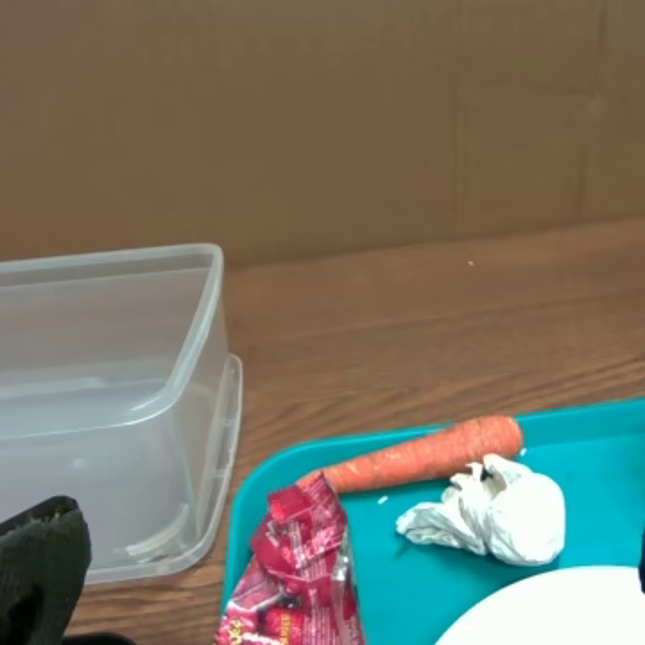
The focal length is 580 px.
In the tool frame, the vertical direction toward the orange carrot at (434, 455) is down.
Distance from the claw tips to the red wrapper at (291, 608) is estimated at 17.6 cm.
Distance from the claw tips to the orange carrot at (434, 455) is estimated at 22.7 cm.
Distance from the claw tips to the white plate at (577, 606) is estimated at 19.2 cm.
